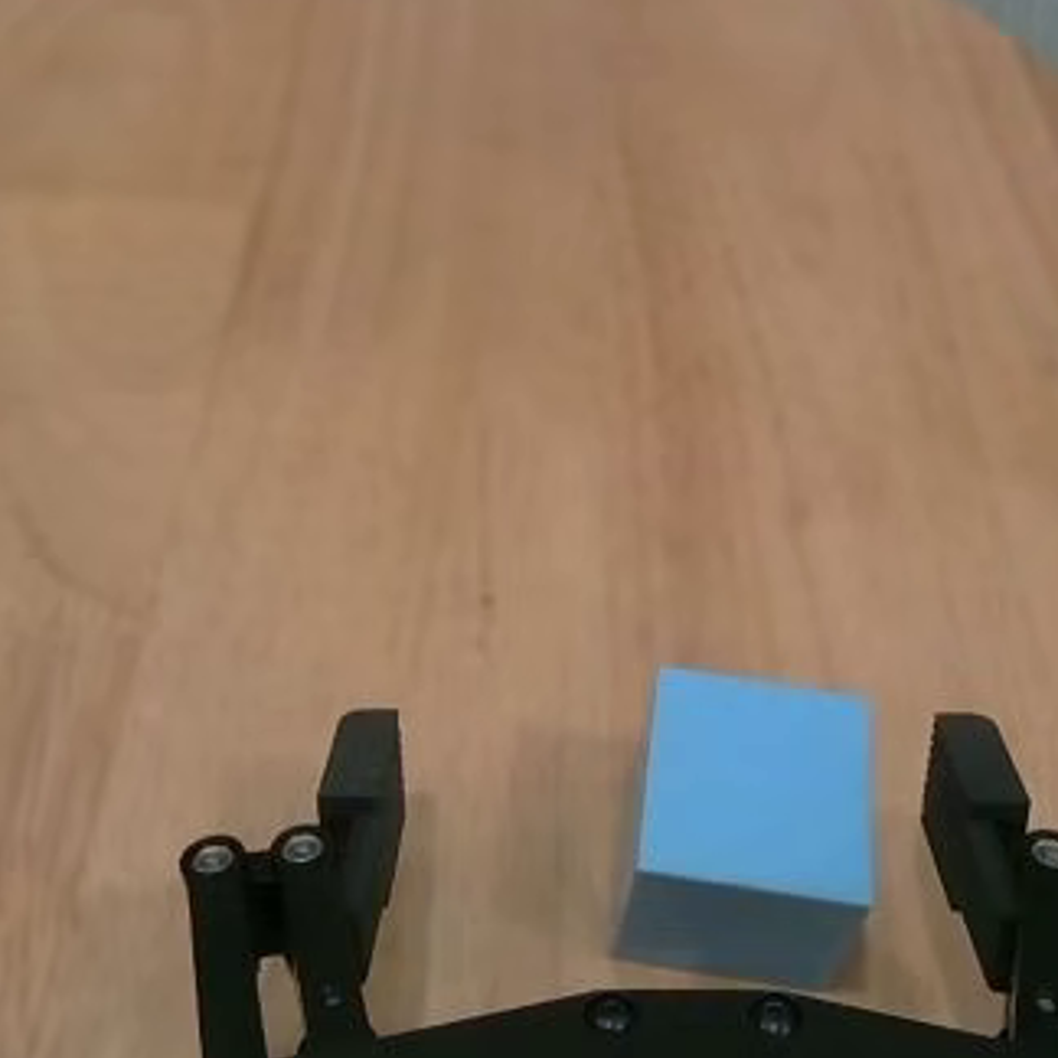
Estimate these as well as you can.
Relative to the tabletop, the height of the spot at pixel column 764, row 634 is 0 millimeters.
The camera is 184 millimeters above the tabletop.
